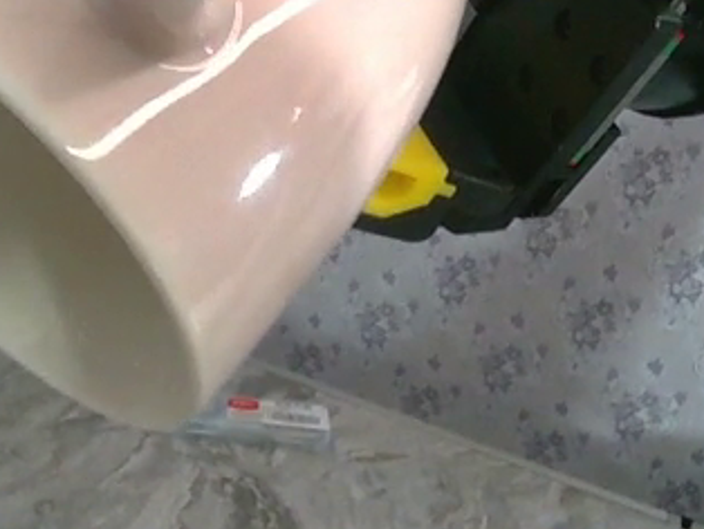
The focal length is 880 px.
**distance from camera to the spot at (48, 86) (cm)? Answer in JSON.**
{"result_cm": 9.4}

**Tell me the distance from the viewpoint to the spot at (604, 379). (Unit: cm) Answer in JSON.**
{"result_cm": 73.5}

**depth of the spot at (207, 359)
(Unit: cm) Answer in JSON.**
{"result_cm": 11.1}

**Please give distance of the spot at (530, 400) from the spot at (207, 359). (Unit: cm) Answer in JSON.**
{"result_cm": 68.3}

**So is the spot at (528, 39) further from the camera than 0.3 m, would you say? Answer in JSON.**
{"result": false}

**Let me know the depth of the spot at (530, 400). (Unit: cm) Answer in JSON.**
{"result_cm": 76.3}

